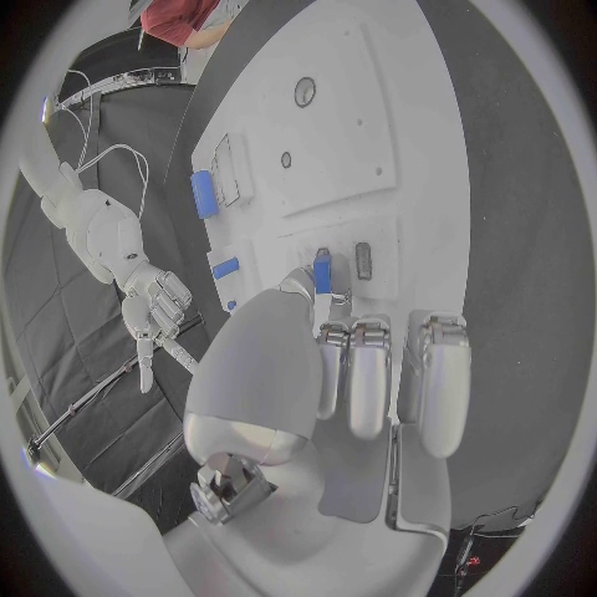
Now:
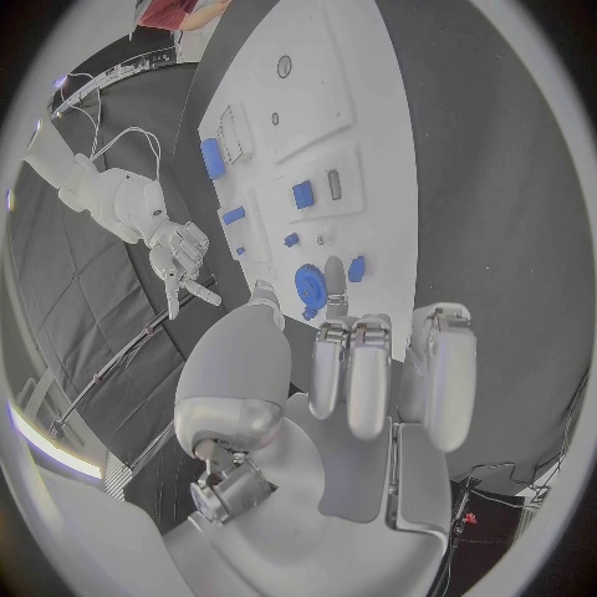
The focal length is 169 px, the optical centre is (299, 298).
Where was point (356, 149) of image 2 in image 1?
[396, 220]
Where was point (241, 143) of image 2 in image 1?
[239, 184]
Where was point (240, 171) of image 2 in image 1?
[236, 216]
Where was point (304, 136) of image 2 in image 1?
[326, 189]
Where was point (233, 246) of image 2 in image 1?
[223, 298]
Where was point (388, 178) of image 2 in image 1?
[433, 263]
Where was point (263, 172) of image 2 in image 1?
[264, 223]
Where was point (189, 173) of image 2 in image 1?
[180, 204]
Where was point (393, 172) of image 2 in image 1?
[440, 257]
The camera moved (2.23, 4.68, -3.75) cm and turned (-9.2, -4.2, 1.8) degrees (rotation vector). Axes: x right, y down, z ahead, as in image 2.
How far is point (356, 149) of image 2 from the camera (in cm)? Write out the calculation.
Same point in image 1: (396, 220)
Lens distortion: too large to triangulate
Depth ≈ 12.8 cm
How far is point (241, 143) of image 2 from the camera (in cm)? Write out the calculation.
Same point in image 1: (239, 184)
Lens distortion: too large to triangulate
Depth ≈ 19.4 cm
